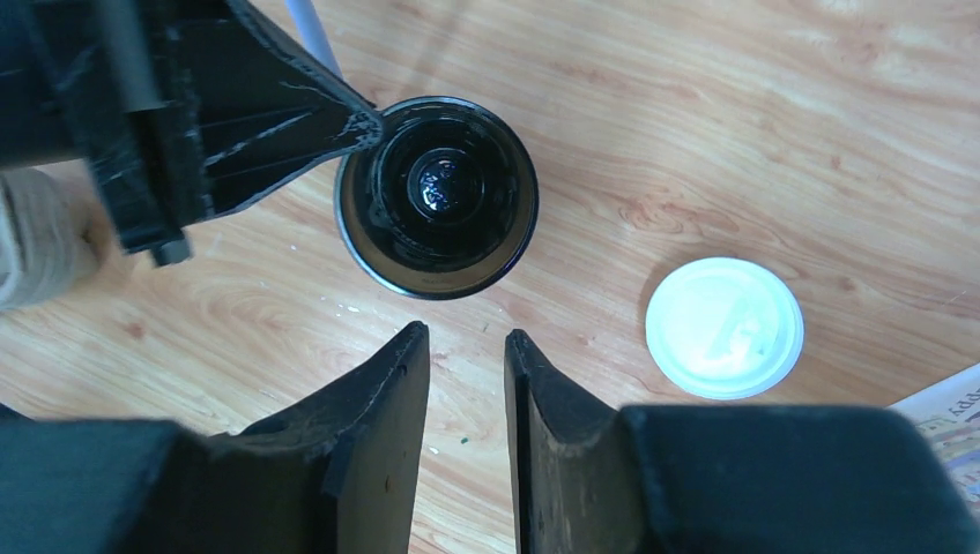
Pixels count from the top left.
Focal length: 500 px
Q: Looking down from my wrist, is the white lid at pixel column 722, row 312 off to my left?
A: no
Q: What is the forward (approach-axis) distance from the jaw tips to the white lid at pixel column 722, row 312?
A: ~110 millimeters
